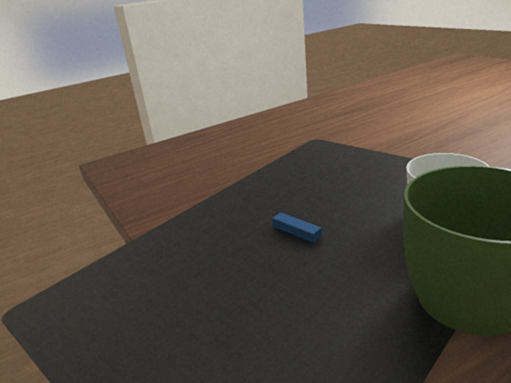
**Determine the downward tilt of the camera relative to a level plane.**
28 degrees.

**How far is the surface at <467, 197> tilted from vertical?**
4 degrees.

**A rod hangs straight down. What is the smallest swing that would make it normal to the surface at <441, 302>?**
77 degrees.

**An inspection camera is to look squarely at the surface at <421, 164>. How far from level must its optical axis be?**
6 degrees.

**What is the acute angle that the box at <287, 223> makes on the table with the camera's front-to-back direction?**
44 degrees.

